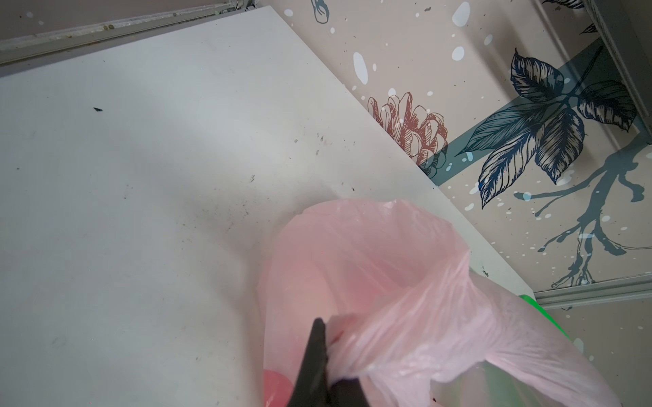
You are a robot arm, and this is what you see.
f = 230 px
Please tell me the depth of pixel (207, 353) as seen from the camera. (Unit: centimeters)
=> approx. 18 cm
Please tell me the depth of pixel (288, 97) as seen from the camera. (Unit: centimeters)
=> approx. 39 cm
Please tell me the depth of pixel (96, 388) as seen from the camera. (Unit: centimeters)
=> approx. 14 cm
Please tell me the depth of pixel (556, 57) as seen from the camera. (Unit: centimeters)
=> approx. 43 cm
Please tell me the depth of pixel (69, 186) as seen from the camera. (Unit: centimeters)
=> approx. 17 cm
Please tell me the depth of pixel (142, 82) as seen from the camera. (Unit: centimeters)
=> approx. 24 cm
